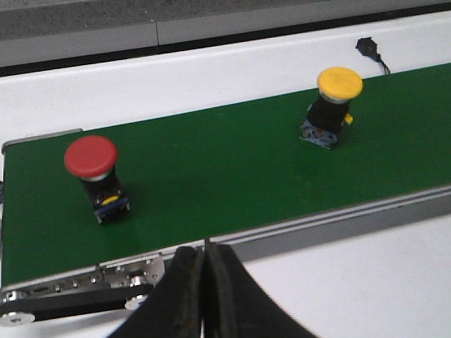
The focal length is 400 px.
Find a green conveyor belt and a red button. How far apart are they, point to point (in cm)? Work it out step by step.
Green conveyor belt: pixel (225, 169), depth ≈ 38.2 cm
Red button: pixel (91, 156), depth ≈ 29.3 cm
Difference in the image plane ≈ 10.3 cm
Depth difference = 38.2 − 29.3 = 8.9 cm
Distance = √(difference in the image plane² + depth difference²) = √(10.3² + 8.9²) = 13.6 cm
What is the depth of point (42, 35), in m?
0.518
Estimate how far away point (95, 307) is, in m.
0.341
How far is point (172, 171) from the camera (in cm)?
38.2
